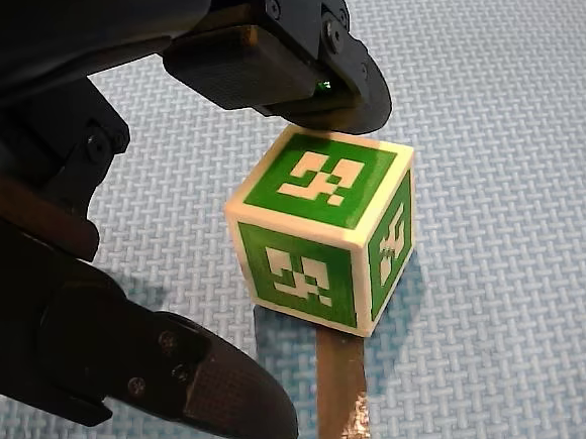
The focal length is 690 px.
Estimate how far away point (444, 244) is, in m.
0.17
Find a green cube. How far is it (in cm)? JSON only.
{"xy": [319, 217], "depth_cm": 13.3}
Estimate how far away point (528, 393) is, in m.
0.14
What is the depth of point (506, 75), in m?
0.20
